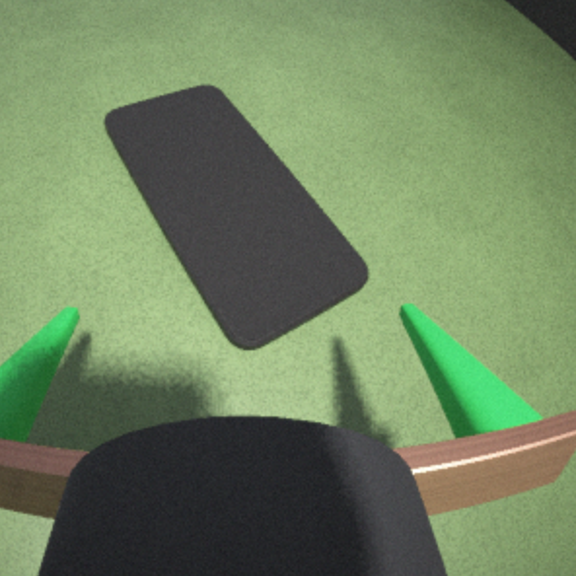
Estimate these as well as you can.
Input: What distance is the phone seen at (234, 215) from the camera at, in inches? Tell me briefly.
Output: The phone seen at (234, 215) has a depth from the camera of 8.1 in.
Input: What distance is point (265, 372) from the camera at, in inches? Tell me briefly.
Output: Point (265, 372) has a depth from the camera of 7.2 in.
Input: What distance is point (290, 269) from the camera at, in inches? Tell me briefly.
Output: Point (290, 269) has a depth from the camera of 7.9 in.
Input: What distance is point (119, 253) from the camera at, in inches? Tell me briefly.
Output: Point (119, 253) has a depth from the camera of 7.6 in.
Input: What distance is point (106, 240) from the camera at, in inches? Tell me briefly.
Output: Point (106, 240) has a depth from the camera of 7.6 in.
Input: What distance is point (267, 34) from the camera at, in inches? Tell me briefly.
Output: Point (267, 34) has a depth from the camera of 12.0 in.
